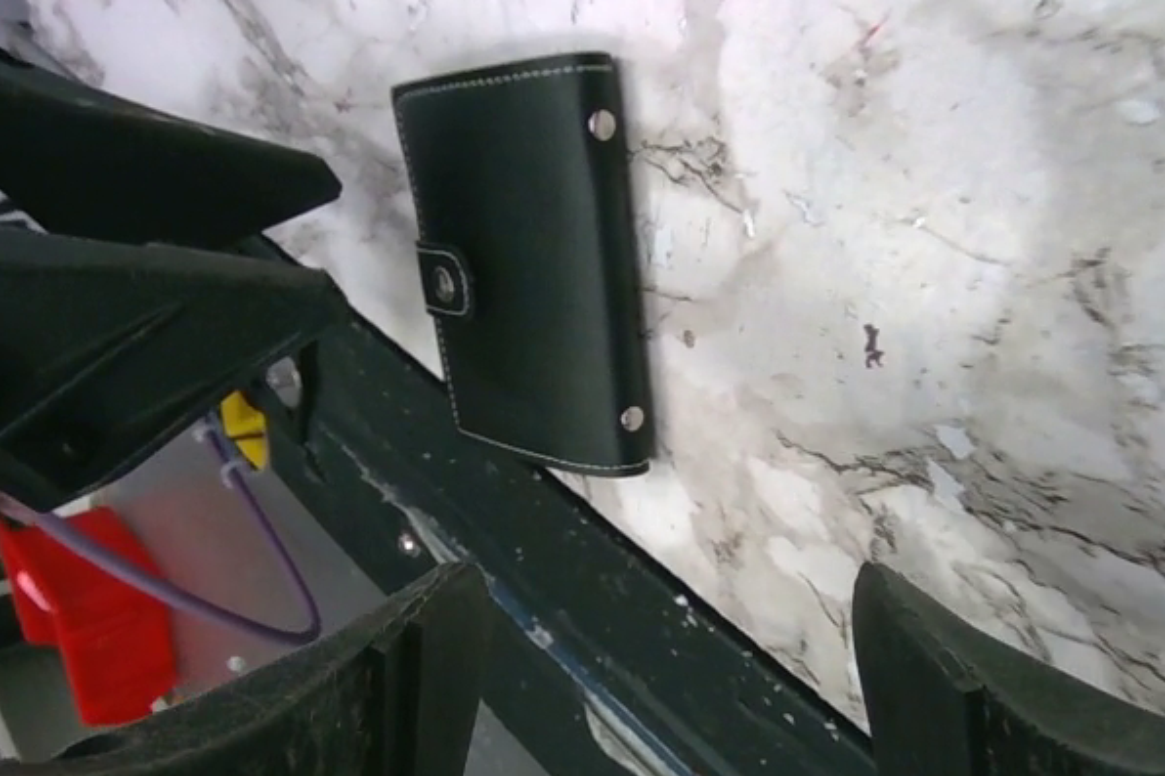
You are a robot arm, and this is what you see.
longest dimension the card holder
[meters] 0.104 m
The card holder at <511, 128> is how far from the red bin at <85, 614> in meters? 0.644 m
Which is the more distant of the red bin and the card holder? the red bin
